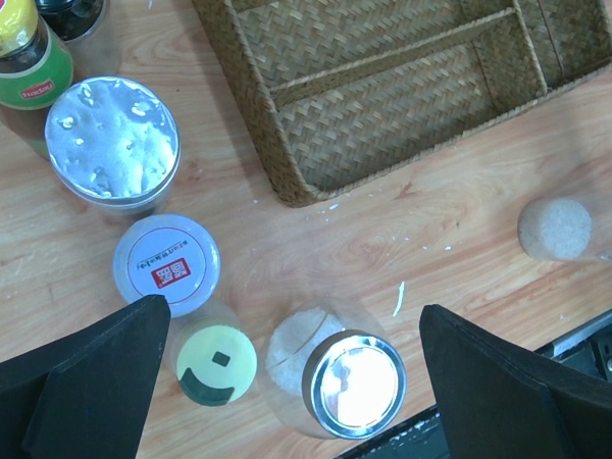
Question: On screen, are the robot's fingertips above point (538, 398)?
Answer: yes

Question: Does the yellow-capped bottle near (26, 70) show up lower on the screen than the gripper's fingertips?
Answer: no

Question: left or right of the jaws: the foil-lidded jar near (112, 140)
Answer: left

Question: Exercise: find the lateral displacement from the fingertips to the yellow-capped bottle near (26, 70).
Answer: left by 0.109 meters

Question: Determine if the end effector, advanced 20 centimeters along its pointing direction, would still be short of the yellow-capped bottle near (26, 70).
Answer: no

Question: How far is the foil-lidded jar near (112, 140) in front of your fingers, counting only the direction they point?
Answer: about 0.079 meters

